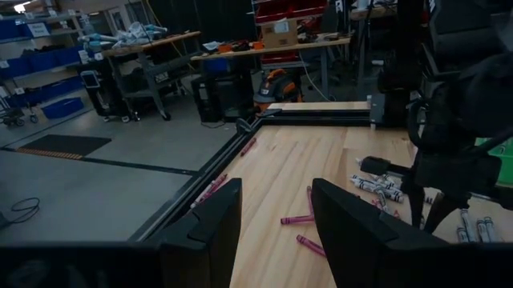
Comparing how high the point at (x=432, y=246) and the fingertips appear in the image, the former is lower.
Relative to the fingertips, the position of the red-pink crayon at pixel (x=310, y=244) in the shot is lower.
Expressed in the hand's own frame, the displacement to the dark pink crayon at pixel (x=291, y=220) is 4 centimetres to the right, 20 centimetres down and 26 centimetres forward.
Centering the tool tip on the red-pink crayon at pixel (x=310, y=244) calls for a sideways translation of 6 centimetres to the right.
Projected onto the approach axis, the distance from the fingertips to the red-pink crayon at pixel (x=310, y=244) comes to 21 centimetres.
